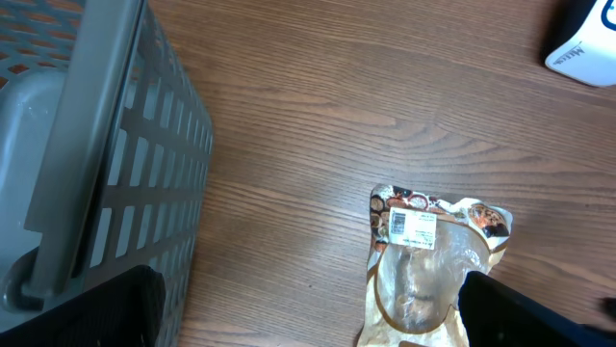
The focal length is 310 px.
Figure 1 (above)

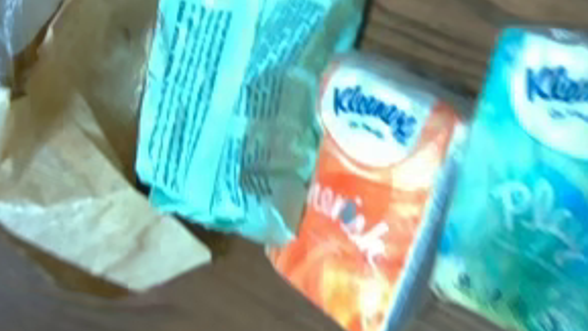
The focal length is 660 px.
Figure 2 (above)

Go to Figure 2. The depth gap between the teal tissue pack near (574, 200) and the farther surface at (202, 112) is 6.8 centimeters.
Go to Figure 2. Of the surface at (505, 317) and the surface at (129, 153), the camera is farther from the surface at (129, 153).
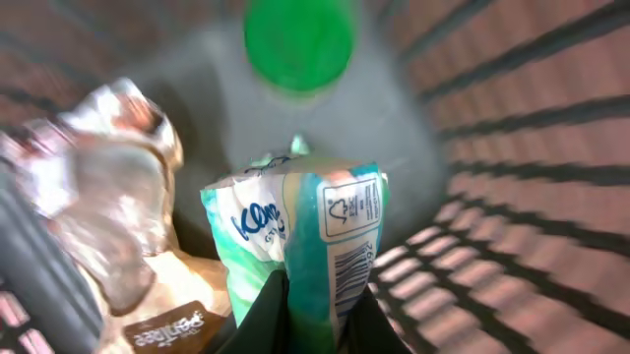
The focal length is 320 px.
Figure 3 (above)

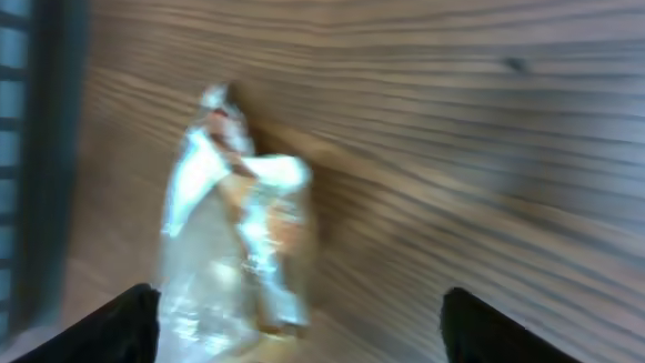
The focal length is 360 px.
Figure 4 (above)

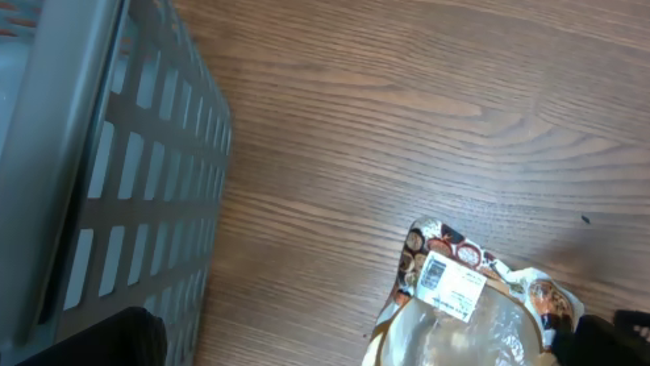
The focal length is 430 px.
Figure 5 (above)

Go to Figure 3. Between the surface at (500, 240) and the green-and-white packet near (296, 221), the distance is 18.1 centimeters.
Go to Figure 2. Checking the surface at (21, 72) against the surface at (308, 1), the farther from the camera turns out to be the surface at (21, 72).
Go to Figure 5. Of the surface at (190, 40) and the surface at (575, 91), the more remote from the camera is the surface at (575, 91).
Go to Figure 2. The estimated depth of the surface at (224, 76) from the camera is 21.4 centimeters.
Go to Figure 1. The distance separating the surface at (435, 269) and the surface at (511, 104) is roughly 22.9 centimeters.
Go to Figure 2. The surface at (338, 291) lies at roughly 19.5 centimeters from the camera.
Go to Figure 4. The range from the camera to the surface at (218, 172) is 16.1 centimeters.
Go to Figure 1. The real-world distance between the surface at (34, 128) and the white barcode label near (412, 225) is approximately 43.5 centimeters.
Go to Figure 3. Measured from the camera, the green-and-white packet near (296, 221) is 6.7 centimeters away.
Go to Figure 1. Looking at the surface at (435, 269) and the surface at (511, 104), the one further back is the surface at (511, 104).
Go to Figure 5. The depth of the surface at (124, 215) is 16.5 centimeters.
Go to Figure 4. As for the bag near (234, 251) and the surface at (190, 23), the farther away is the surface at (190, 23).
